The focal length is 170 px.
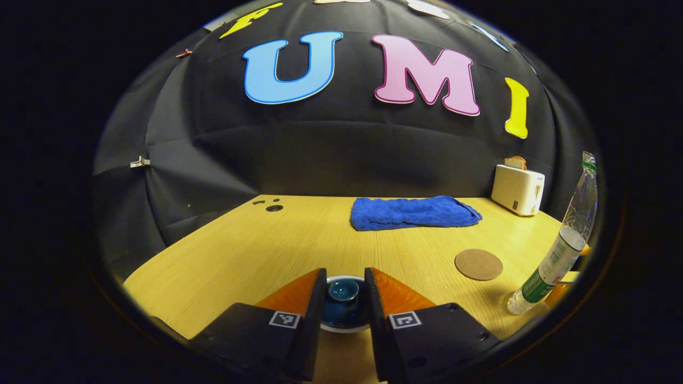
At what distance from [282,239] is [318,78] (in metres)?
0.474

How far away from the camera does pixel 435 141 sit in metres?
0.431

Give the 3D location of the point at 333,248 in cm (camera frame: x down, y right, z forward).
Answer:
(10.8, -1.5, 29.9)

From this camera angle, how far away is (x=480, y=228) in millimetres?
309

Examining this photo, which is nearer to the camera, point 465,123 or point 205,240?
point 205,240

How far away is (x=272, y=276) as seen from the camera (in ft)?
0.706

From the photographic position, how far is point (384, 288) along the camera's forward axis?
10.2 cm

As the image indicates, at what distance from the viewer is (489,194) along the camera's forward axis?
1.644 feet

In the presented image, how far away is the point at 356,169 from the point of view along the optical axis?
1.664ft

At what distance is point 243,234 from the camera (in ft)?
1.093

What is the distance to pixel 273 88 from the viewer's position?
1.228ft

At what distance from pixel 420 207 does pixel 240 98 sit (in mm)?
658

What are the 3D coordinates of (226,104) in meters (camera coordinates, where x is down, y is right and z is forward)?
(-0.355, -0.394, 0.400)

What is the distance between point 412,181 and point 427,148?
0.429 feet

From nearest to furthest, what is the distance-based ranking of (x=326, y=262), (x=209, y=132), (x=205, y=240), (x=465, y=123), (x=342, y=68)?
(x=326, y=262) < (x=205, y=240) < (x=342, y=68) < (x=465, y=123) < (x=209, y=132)

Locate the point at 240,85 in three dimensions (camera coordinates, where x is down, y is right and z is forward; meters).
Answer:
(-0.410, -0.329, 0.366)

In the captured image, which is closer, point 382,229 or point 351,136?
point 382,229

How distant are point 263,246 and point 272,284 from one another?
114mm

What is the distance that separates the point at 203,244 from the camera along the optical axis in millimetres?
266

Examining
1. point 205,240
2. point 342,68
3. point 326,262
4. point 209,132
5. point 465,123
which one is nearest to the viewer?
point 326,262

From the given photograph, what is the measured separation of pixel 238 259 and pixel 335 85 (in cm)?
51.7

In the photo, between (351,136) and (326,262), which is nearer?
(326,262)

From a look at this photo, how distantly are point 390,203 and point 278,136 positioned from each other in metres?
0.397
